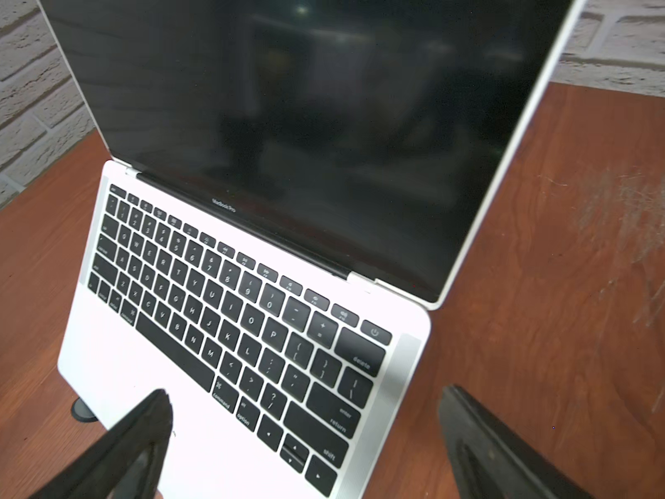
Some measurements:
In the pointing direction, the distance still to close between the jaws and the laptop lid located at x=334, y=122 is 7 cm.
